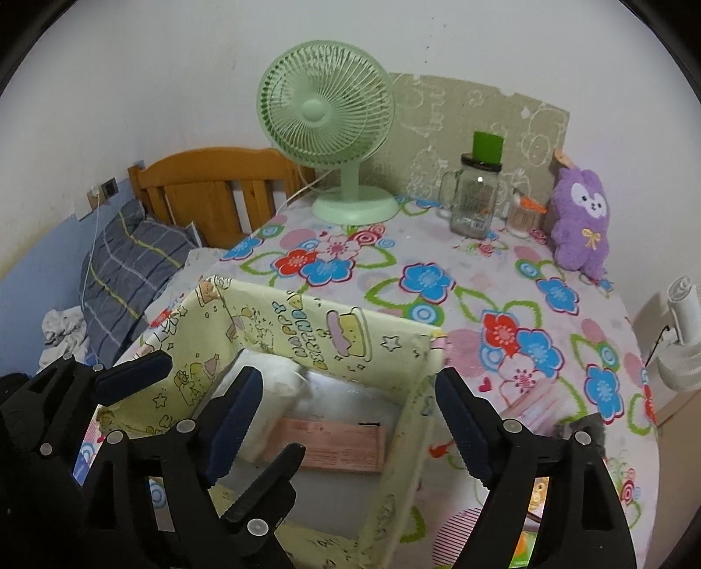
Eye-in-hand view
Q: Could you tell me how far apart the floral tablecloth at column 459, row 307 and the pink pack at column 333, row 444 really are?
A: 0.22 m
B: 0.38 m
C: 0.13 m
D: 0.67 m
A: A
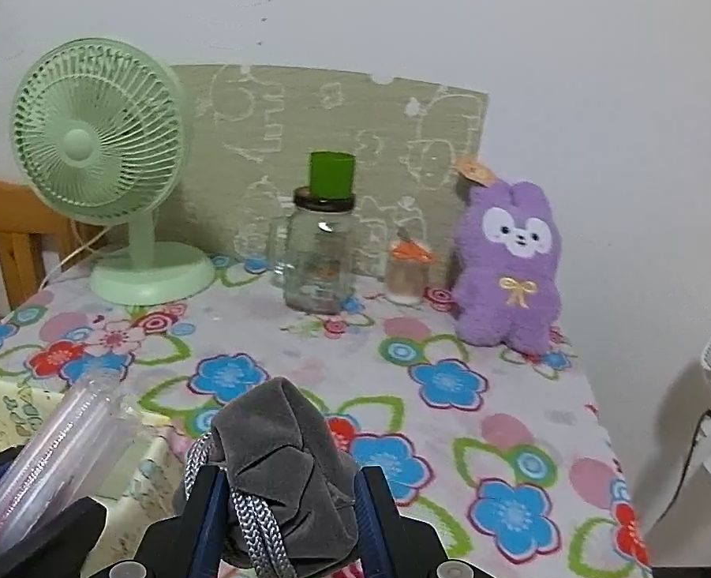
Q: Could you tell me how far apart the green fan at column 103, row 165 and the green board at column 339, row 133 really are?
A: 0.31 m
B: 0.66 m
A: A
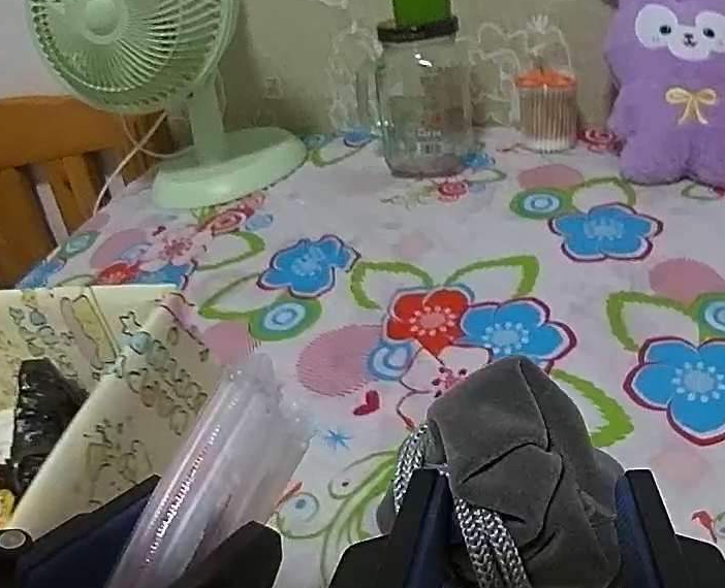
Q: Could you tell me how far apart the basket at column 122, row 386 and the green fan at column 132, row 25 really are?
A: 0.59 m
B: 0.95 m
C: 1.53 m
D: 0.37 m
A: D
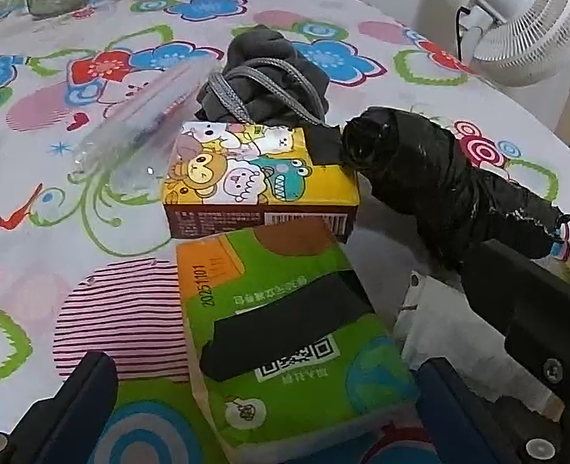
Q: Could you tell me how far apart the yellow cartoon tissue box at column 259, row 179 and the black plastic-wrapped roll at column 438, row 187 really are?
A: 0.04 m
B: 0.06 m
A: B
